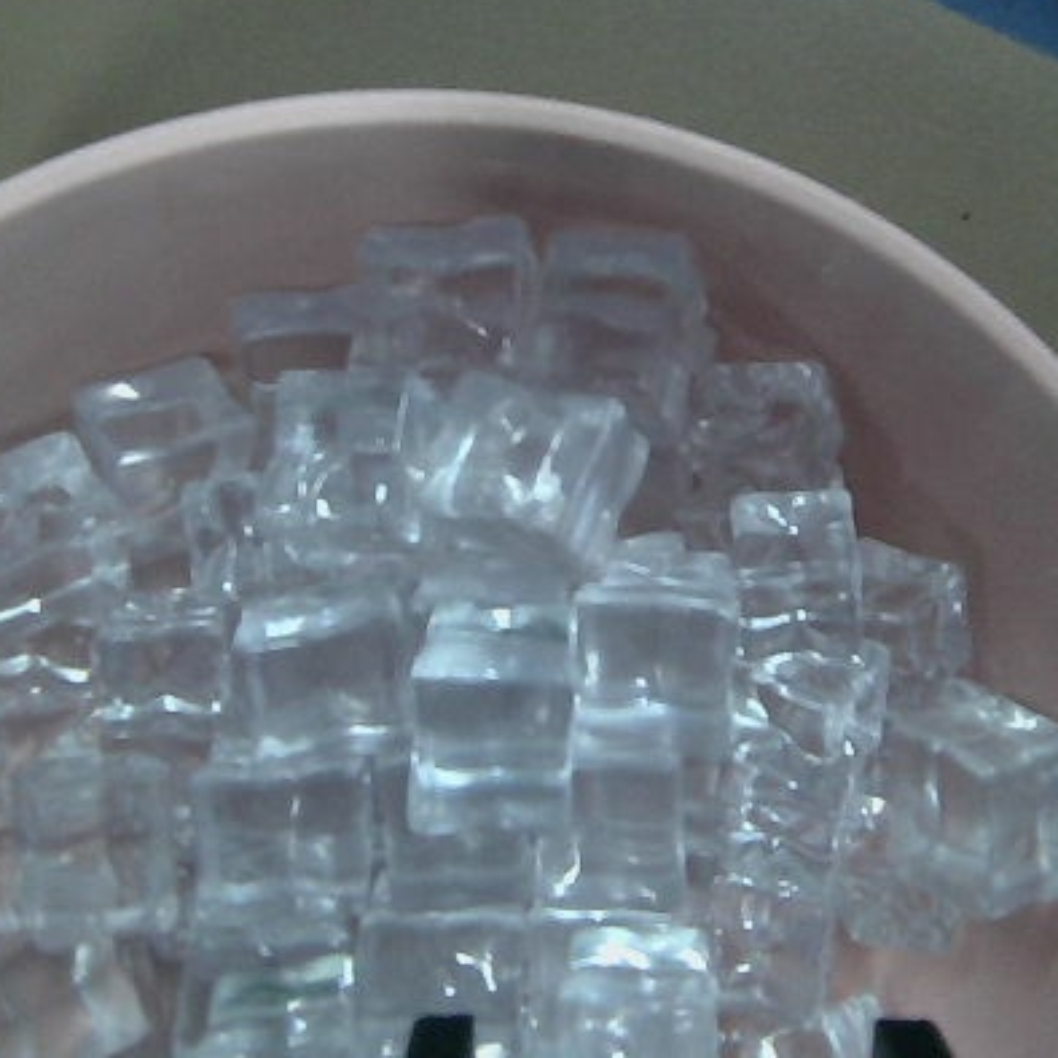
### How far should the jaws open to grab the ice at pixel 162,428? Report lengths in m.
0.022 m

